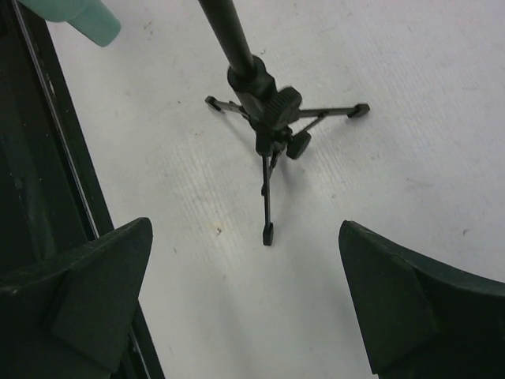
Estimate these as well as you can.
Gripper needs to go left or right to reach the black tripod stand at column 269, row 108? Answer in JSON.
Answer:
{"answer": "right"}
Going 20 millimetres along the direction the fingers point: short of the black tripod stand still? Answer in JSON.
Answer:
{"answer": true}
